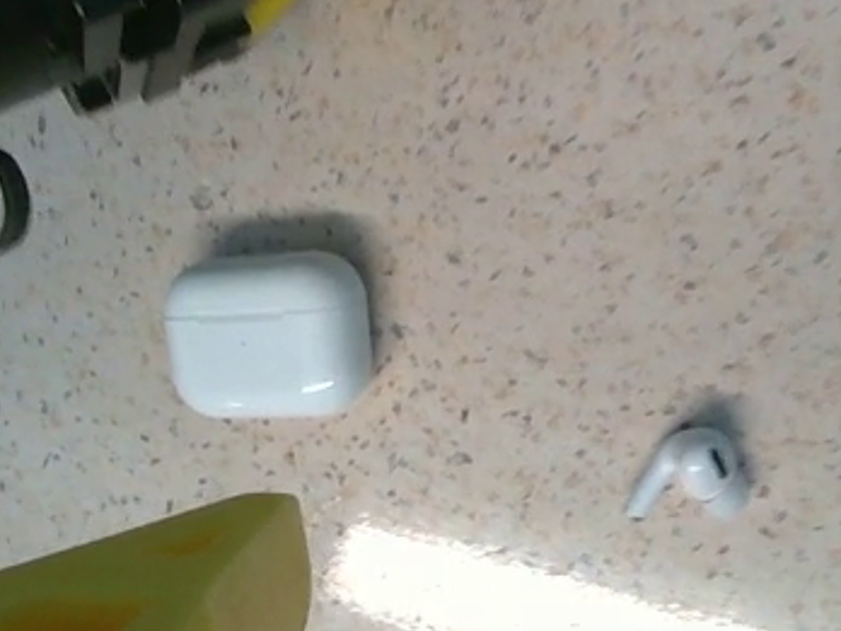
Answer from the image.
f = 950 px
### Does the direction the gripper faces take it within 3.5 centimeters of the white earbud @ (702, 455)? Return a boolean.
False

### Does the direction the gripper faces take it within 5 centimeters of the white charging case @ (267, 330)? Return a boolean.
False

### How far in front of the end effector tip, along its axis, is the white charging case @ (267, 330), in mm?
138 millimeters forward.

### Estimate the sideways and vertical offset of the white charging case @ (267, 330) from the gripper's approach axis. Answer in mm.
80 millimeters left / 71 millimeters down.

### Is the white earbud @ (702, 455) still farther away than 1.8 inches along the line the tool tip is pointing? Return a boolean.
True

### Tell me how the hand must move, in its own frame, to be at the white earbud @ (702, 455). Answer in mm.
30 millimeters right / 81 millimeters down / 102 millimeters forward.

